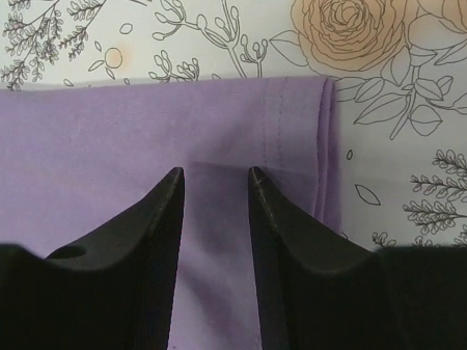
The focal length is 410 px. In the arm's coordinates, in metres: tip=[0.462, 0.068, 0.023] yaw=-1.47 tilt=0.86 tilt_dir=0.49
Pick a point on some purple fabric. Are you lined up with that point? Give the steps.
Purple fabric: pixel (28, 168)
Spot straight below the gripper: (225, 171)
Offset right in the image ≈ -0.104 m
Offset up in the image ≈ -0.008 m
Image right, in the arm's axes = (cos(yaw), sin(yaw)) = (cos(-1.47), sin(-1.47)) = (0.101, -0.995)
Image up, in the arm's axes = (-sin(yaw), cos(yaw)) = (0.995, 0.101)
Move = offset right × image right + offset up × image up = -0.104 × (0.101, -0.995) + (-0.008) × (0.995, 0.101) = (-0.018, 0.103) m
Target = tip + move = (0.462, 0.068) + (-0.018, 0.103) = (0.444, 0.171) m
Distance to move = √((-0.018)² + 0.103²) = 0.105 m
Lined up (within 0.02 m)? 0.105 ≥ 0.02, so no
